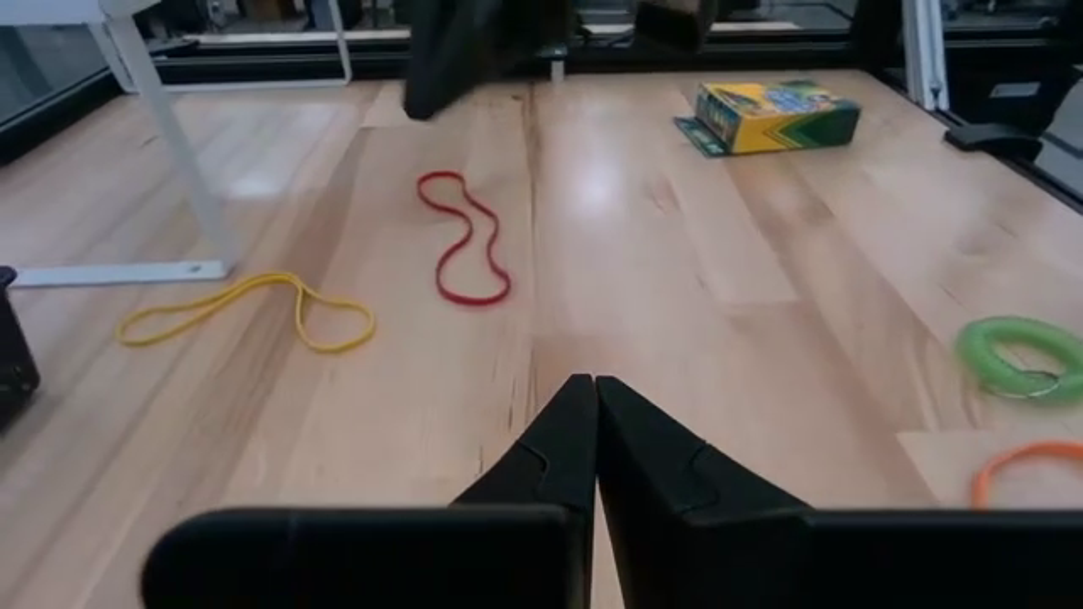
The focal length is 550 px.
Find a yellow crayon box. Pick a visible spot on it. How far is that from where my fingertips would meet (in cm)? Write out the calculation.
Where the fingertips would meet: pixel (596, 405), depth: about 11.0 cm
Yellow crayon box: pixel (787, 115), depth: about 38.9 cm
Forward = object depth - fingertip depth = 38.9 - 11.0 = 27.9 cm
Right of the fingertips: about 16.3 cm
Down from the fingertips: about -15.7 cm
Distance = sqrt(forward^2 + right^2 + down^2) = sqrt(27.9^2 + 16.3^2 + (-15.7)^2) = 35.9 cm
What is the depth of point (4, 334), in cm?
20.9
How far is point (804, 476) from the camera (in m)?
0.197
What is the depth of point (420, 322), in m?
0.265
